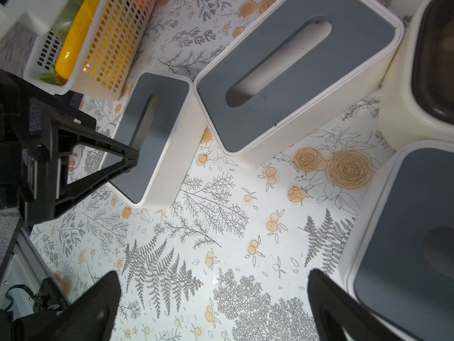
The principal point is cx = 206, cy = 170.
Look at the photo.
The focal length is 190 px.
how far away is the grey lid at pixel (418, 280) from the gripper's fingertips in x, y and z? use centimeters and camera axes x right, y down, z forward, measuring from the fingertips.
(13.1, 1.4, 2.6)
